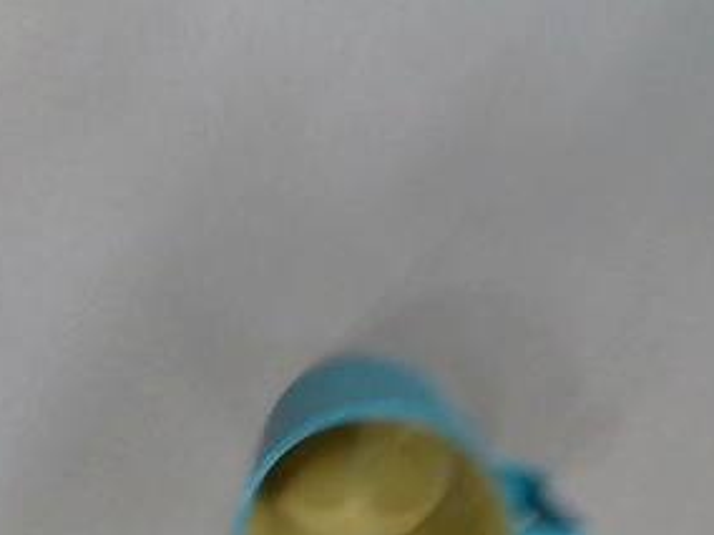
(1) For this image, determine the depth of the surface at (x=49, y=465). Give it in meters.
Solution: About 0.373 meters.
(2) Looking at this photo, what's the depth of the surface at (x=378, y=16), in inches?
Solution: That's 14.3 inches.
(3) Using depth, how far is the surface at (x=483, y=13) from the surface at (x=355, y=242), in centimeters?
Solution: The distance is about 9.8 centimeters.
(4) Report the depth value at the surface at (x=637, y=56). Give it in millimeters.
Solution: Roughly 369 millimeters.
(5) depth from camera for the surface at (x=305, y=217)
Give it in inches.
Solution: Estimated at 14.5 inches.
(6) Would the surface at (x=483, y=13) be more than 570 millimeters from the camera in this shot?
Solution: No.
